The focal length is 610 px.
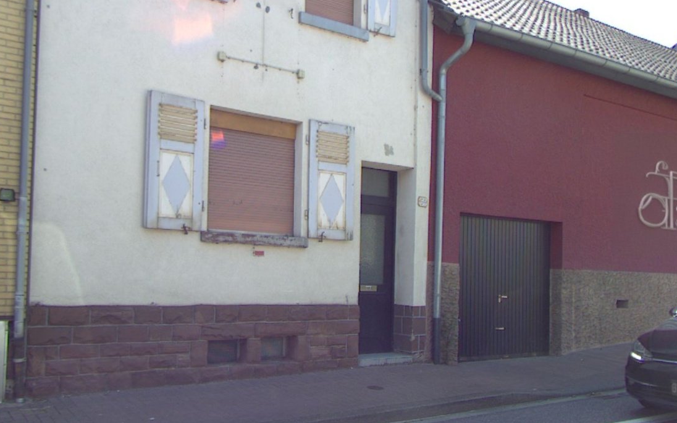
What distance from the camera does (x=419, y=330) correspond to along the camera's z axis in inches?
345

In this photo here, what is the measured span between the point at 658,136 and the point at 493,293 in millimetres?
5464

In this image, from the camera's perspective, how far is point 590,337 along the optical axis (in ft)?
37.3

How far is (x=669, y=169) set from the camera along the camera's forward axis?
1370 centimetres

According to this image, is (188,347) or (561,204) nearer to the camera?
(188,347)

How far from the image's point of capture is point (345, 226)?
795 centimetres

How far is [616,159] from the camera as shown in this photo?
1215 centimetres

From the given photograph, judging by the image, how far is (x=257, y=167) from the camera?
7451 mm

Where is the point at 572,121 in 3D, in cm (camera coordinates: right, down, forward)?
(393, -144, 1126)

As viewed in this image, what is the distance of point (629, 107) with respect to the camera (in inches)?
489

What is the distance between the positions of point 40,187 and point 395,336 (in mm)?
5230

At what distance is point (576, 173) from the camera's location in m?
11.3

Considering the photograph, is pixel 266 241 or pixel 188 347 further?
pixel 266 241

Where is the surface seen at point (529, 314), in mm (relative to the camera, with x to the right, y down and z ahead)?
(3110, 1650, 10658)

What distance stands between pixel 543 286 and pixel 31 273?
27.2ft

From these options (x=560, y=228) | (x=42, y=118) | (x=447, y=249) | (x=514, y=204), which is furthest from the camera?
(x=560, y=228)

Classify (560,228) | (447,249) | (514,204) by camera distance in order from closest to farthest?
1. (447,249)
2. (514,204)
3. (560,228)

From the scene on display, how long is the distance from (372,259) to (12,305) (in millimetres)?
5253

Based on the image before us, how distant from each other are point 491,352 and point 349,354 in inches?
120

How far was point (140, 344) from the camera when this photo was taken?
6.15 metres

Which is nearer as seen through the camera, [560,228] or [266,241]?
[266,241]

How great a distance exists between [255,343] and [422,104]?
4.14m

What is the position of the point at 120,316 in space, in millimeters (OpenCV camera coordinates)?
(-2264, 1044, 6019)
